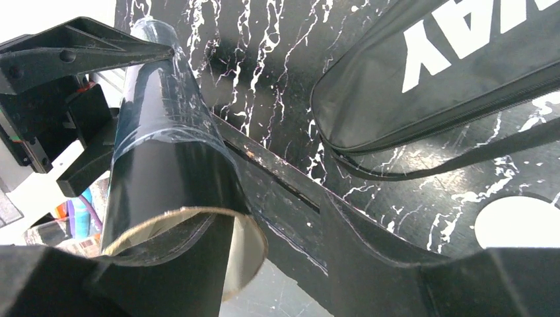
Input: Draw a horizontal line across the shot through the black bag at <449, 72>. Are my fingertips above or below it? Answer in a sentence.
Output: In the shot, the fingertips are below the black bag at <449, 72>.
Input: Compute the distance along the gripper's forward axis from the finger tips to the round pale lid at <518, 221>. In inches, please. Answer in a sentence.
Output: The approach depth from the fingertips to the round pale lid at <518, 221> is about 1.6 inches.
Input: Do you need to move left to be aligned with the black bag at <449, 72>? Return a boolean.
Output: false
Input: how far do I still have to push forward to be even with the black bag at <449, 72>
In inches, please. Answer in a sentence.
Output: The axial distance from the jaws to the black bag at <449, 72> is 5.6 inches.
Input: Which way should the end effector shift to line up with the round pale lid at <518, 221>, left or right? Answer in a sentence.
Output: With respect to the fingers, the round pale lid at <518, 221> is located on the right.
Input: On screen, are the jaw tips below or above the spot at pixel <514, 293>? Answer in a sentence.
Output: The jaw tips appear above the spot at pixel <514, 293> in the picture.
